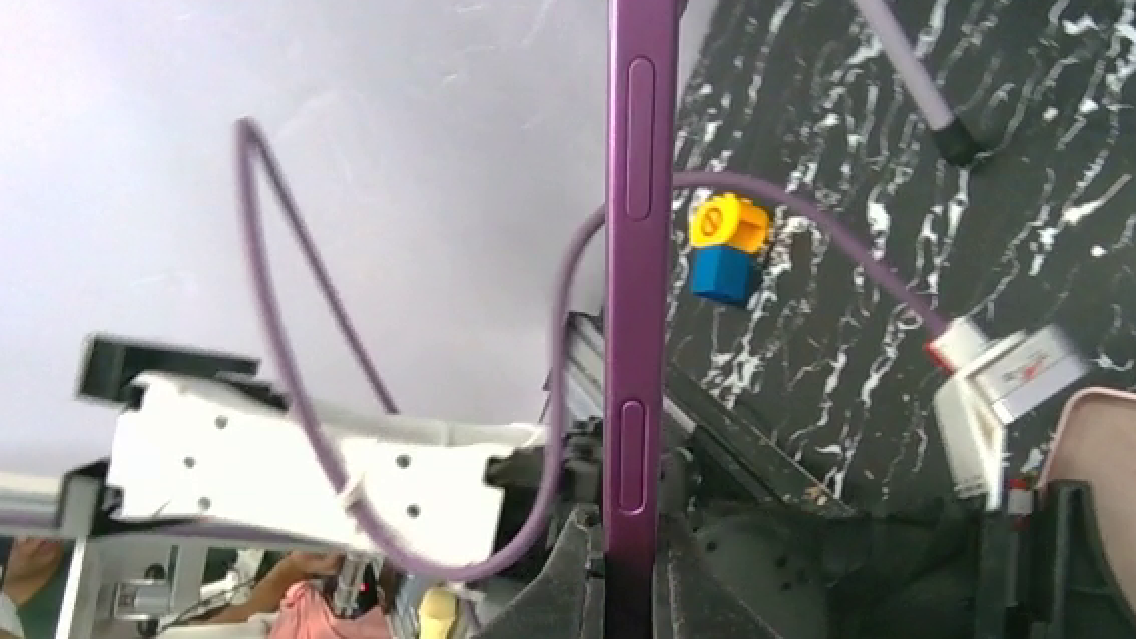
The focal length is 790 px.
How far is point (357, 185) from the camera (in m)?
0.73
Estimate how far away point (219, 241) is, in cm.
70.1
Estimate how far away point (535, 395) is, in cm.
90.6
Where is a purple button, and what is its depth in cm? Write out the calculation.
Pixel: (638, 149)
Endpoints: (637, 219), (641, 59)
Size in pixels = √((641 − 637)² + (219 − 59)²) = 160 px
True size ≈ 1.8 cm
Distance from the camera = focal length × true size / size in pixels = 790 × 1.8 / 160 = 8.9 cm
